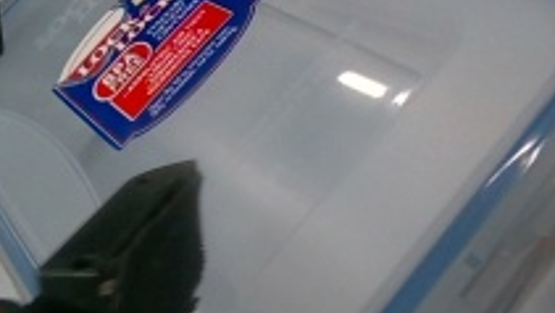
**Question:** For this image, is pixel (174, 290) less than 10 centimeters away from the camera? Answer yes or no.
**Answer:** yes

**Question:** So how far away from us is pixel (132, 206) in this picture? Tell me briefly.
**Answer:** From the lens, pixel (132, 206) is about 8.2 centimeters away.

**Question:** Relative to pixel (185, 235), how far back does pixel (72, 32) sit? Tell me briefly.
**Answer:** From the camera, pixel (72, 32) is more distant than pixel (185, 235) by 10.1 centimeters.

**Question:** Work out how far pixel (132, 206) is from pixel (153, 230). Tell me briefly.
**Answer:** Measured point to point, pixel (132, 206) and pixel (153, 230) are 0.6 centimeters apart.

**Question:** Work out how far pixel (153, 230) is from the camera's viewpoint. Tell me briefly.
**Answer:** The camera is separated from pixel (153, 230) by 7.8 centimeters.

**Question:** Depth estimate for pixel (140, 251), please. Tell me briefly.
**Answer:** The depth of pixel (140, 251) is 7.4 centimeters.

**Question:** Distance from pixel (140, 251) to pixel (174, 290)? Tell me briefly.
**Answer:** Pixel (140, 251) lies at a distance from pixel (174, 290) of about 1.3 centimeters.

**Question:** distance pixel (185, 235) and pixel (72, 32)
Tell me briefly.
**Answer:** Between pixel (185, 235) and pixel (72, 32), the distance is 12.4 centimeters.

